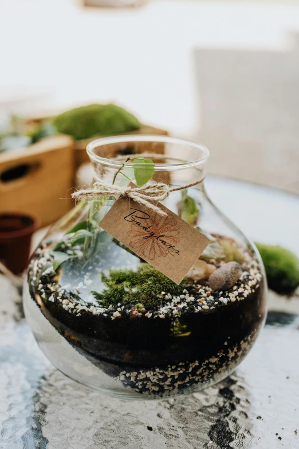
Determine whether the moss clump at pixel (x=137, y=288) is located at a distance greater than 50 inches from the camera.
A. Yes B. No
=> B. No
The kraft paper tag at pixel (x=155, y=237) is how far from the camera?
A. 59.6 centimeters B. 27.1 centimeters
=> A. 59.6 centimeters
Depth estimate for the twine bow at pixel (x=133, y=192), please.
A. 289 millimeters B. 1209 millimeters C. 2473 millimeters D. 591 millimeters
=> D. 591 millimeters
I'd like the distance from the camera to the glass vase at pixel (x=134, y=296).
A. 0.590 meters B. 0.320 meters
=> A. 0.590 meters
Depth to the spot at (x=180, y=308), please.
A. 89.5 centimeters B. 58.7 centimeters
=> B. 58.7 centimeters
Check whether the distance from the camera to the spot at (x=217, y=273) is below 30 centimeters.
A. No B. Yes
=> A. No
